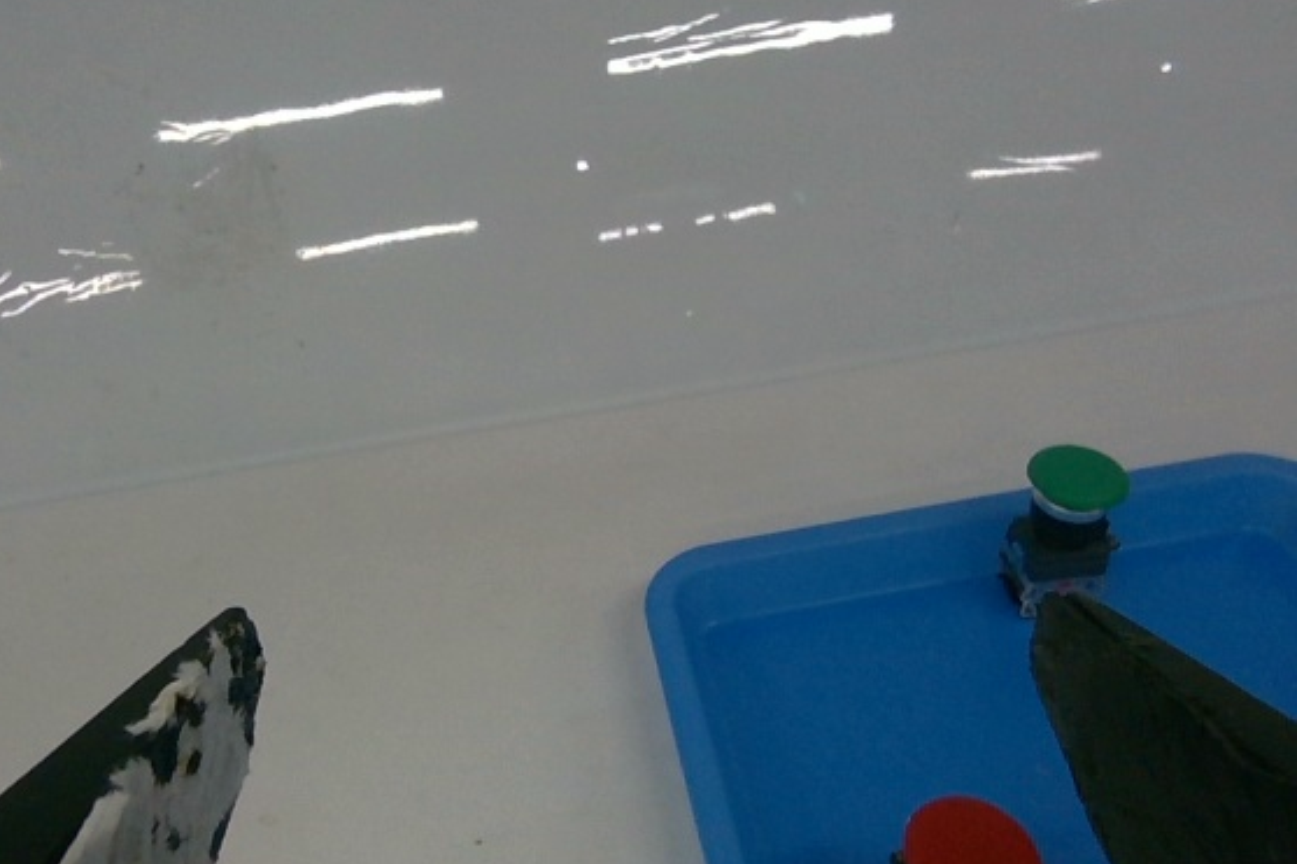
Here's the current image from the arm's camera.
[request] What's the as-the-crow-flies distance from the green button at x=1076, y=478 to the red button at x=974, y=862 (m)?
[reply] around 0.186 metres
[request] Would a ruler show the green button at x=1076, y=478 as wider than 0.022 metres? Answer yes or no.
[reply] yes
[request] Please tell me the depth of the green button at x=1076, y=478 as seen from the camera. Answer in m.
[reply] around 0.390 metres
